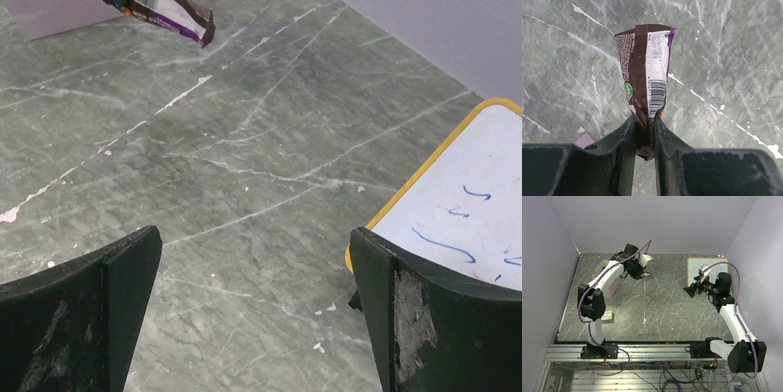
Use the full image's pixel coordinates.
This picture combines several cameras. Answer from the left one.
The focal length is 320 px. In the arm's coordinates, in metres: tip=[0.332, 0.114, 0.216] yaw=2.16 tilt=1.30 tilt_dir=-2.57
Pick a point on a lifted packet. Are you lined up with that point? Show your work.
Lifted packet: pixel (167, 16)
Spot straight below the gripper: (252, 290)
Offset right in the picture ≈ -0.093 m
Offset up in the picture ≈ 0.241 m
Picture right, in the arm's axes = (cos(yaw), sin(yaw)) = (cos(2.16), sin(2.16)) = (-0.556, 0.831)
Picture up, in the arm's axes = (-sin(yaw), cos(yaw)) = (-0.831, -0.556)
Move = offset right · picture right + offset up · picture up = -0.093 · (-0.556, 0.831) + 0.241 · (-0.831, -0.556) = (-0.149, -0.211) m
Target = tip + move = (0.332, 0.114) + (-0.149, -0.211) = (0.183, -0.097) m
Distance to move = √((-0.149)² + (-0.211)²) = 0.258 m
Lined up (within 0.02 m)? 0.258 ≥ 0.02, so no
